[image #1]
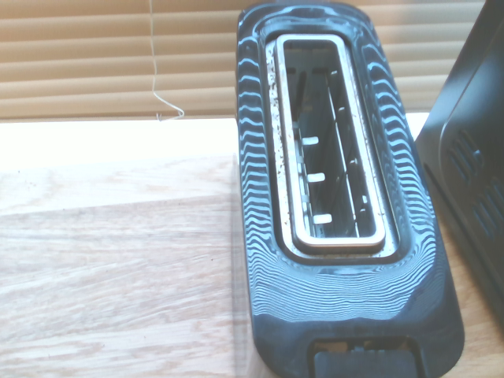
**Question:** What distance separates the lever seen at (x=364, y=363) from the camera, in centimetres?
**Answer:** approximately 16.6 centimetres

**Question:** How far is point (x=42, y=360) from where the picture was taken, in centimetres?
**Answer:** approximately 29.9 centimetres

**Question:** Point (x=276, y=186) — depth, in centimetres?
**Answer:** approximately 20.8 centimetres

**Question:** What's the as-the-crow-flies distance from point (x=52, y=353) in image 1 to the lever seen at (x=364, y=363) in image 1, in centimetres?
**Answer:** approximately 21.8 centimetres

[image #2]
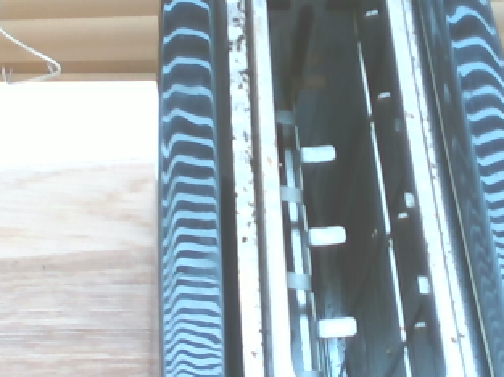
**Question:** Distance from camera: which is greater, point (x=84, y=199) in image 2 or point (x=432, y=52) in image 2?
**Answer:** point (x=84, y=199) in image 2

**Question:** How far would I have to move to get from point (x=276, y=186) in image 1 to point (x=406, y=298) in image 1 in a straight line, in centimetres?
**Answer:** approximately 6.9 centimetres

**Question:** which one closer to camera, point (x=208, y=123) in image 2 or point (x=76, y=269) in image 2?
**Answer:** point (x=208, y=123) in image 2

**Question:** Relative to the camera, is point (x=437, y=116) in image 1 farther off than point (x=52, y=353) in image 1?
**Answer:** yes

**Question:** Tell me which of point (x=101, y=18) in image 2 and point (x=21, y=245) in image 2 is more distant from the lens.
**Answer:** point (x=101, y=18) in image 2

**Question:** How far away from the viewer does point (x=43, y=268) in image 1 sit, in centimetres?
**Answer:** approximately 33.4 centimetres

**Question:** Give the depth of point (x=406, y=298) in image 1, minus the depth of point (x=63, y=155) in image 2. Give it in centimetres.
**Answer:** -21.0 centimetres

